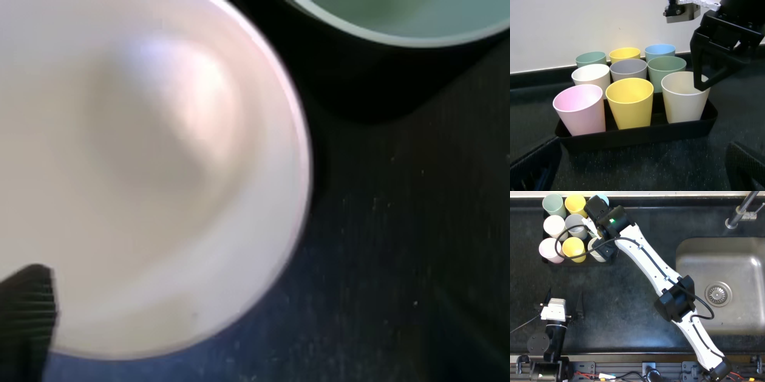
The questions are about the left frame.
**In the direction the gripper is pointing, how far off is the cream cup at pixel column 130, row 151?**
about 69 mm

**Tell me the sideways distance I'd have to cover to line up with the cream cup at pixel column 130, row 151.**
left by 37 mm

